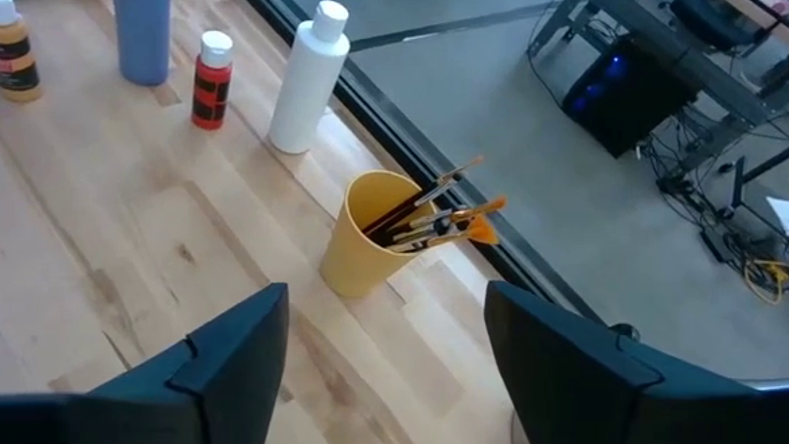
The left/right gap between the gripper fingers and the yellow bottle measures 11.7in left.
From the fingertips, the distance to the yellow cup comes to 9.7in.
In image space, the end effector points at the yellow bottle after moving up.
